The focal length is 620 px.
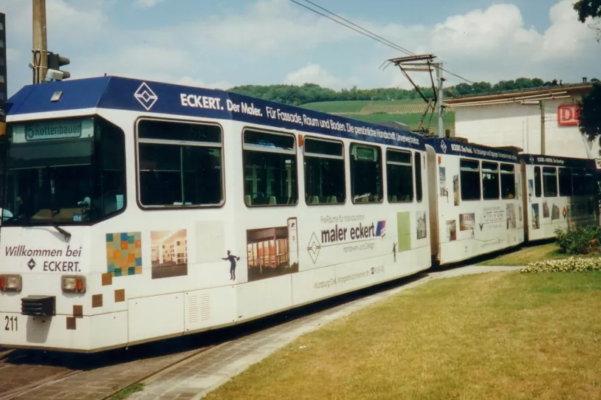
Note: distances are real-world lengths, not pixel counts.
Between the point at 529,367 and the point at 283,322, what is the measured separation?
5190mm

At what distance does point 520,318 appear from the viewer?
352 inches

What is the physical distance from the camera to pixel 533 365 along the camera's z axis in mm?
6657

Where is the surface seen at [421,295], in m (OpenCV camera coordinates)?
(2.36, 1.87, 12.24)

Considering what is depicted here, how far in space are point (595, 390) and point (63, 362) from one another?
6.69 m

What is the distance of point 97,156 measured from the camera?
784 centimetres

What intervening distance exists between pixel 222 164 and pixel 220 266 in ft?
4.86

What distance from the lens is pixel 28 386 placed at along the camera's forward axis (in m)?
7.48

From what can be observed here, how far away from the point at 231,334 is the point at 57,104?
4.46 m

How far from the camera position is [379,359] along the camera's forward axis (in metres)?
7.34

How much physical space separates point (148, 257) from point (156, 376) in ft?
5.08

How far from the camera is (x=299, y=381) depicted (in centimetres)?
674

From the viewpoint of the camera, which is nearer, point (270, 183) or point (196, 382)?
point (196, 382)

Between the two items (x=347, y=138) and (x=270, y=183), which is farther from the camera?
(x=347, y=138)

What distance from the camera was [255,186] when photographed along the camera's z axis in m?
9.73

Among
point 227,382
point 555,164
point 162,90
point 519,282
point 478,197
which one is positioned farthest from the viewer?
point 555,164

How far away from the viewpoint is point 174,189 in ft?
28.0

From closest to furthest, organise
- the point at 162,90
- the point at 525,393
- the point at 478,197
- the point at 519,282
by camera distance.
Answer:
the point at 525,393 → the point at 162,90 → the point at 519,282 → the point at 478,197

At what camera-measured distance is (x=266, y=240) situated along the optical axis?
10.00 m

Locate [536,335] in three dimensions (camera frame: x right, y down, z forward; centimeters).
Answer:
(296, 170, 788)

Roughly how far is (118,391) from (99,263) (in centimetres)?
165

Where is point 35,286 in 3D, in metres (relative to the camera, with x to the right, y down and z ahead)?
(-3.41, 1.12, 7.95)
